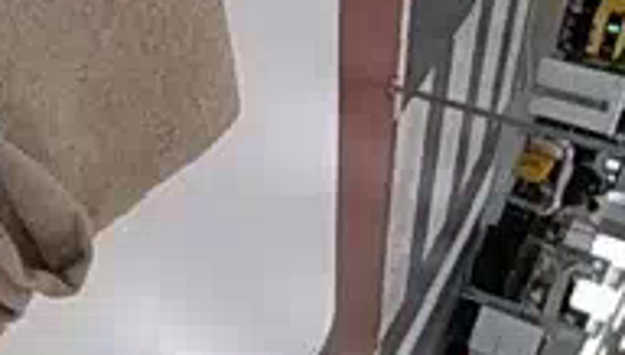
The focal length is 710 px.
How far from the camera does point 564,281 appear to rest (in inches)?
350.39

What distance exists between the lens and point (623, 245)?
903.8 centimetres

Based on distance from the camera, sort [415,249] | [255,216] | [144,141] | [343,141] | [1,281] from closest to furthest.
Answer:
[1,281]
[144,141]
[255,216]
[343,141]
[415,249]

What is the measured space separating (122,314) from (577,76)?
7.583 meters

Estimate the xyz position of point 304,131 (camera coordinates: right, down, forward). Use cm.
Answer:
(-0.9, -4.0, 62.1)

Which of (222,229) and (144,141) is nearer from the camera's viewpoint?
(144,141)

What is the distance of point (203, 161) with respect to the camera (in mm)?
483

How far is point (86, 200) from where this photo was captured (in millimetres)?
310

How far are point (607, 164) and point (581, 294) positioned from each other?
1.675 meters

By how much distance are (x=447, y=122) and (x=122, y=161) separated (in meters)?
4.942

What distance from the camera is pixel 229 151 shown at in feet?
1.672

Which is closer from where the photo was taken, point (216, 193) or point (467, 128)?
point (216, 193)

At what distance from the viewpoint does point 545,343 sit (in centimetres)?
860.7

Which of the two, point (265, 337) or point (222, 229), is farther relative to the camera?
point (265, 337)

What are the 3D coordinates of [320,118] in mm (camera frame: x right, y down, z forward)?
(6, -53, 645)

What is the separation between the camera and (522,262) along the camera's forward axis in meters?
8.975

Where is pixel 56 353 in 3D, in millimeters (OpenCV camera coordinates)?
(-149, 103, 397)

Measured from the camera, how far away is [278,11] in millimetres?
509

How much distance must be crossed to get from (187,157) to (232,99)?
0.042 meters

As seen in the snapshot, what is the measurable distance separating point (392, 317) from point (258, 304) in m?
5.135

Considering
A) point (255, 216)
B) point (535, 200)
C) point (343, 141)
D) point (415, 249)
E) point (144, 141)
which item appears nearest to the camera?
point (144, 141)

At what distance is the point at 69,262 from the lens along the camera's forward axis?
0.277 meters

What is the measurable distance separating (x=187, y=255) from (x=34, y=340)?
14.6 centimetres
